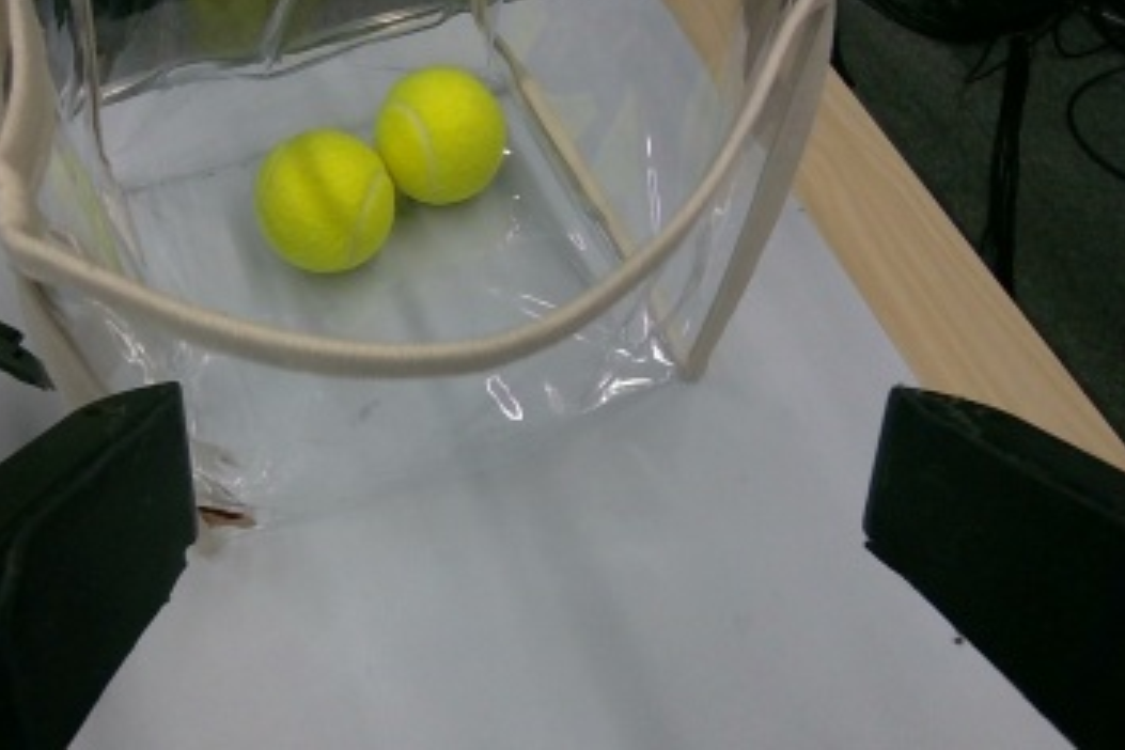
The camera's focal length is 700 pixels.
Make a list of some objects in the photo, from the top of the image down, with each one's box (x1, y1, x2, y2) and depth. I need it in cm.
1. yellow tennis ball: [375, 67, 506, 205]; 33.1 cm
2. yellow tennis ball: [253, 128, 394, 272]; 31.0 cm

